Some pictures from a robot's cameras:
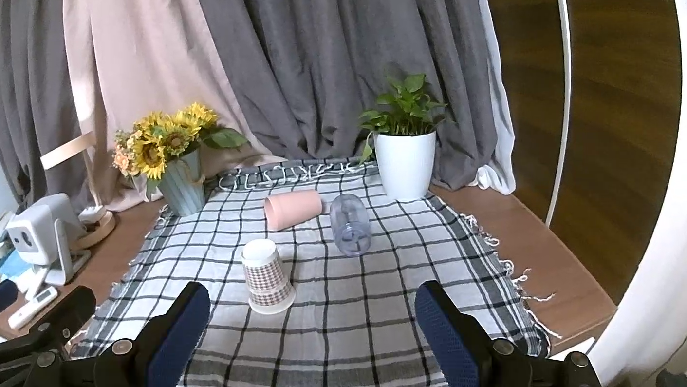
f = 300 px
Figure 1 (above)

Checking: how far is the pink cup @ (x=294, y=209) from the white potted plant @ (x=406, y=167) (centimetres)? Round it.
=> 25
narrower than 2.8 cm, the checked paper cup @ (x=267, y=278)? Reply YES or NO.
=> NO
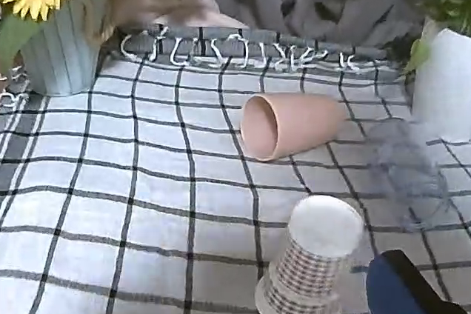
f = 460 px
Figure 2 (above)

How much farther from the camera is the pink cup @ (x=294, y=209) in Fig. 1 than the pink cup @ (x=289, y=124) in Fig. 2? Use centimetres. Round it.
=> 13
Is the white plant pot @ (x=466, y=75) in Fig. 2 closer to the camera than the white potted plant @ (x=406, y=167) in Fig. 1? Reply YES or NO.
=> YES
